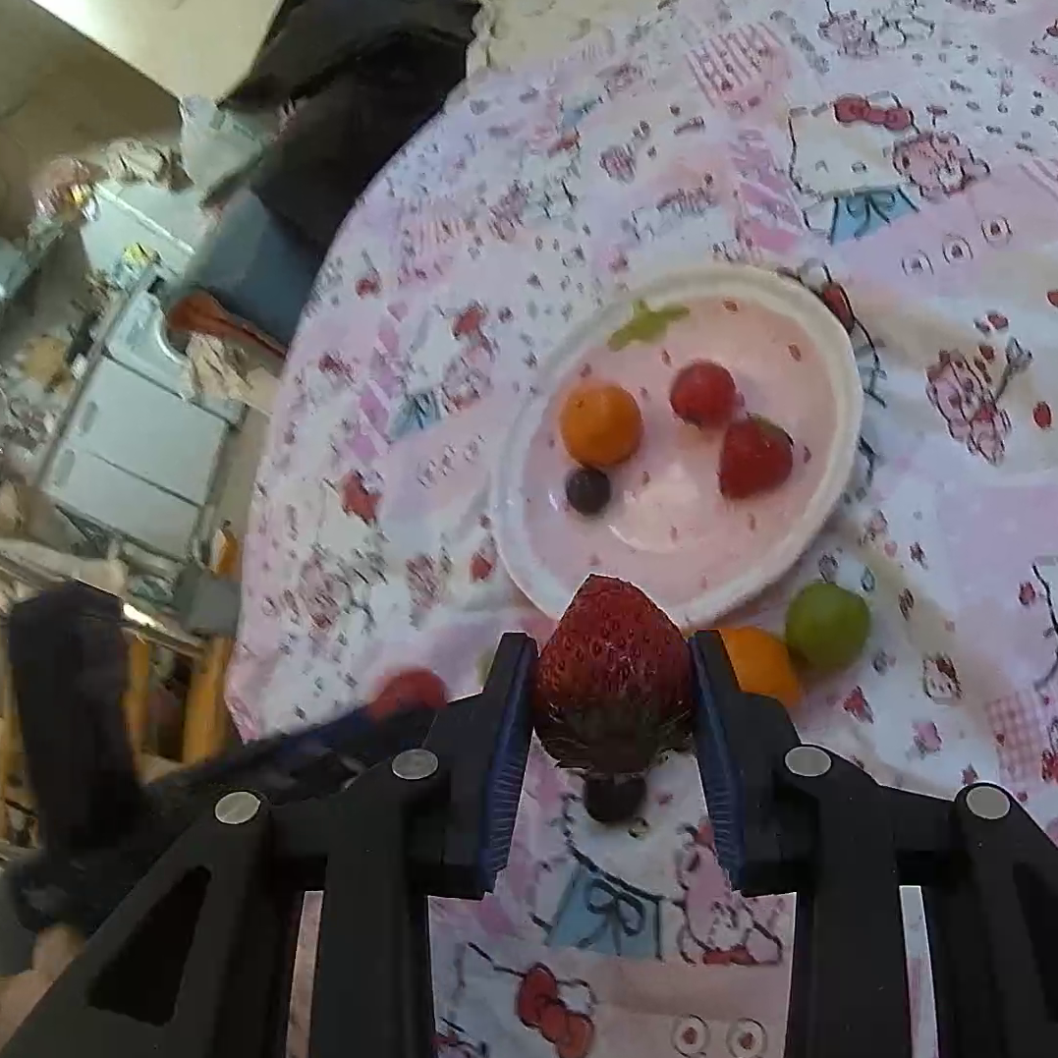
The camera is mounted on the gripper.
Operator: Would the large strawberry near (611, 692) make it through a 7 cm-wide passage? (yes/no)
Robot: yes
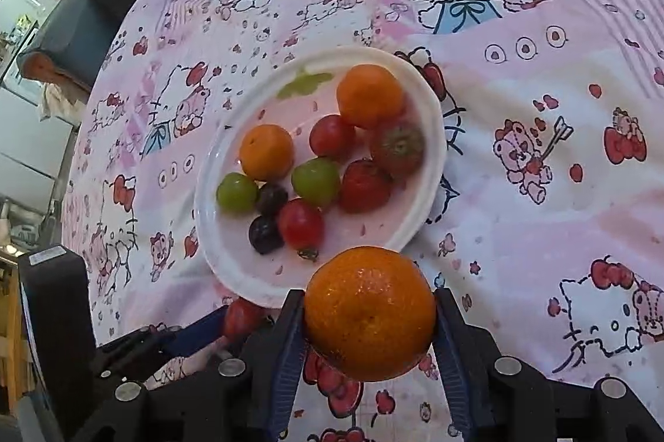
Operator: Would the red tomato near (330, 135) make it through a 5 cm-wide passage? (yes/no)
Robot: yes
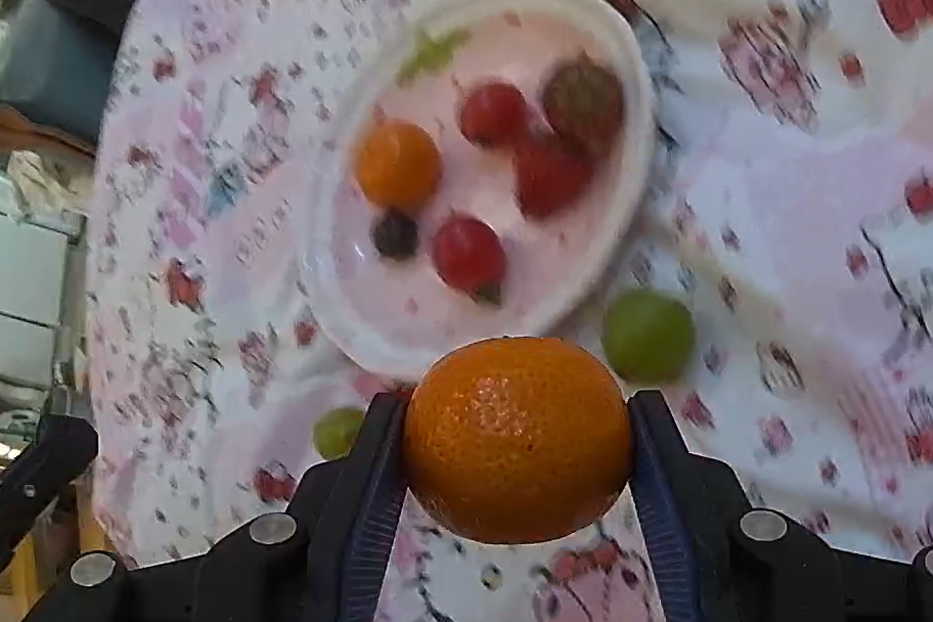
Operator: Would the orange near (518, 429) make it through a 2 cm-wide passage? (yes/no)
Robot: no
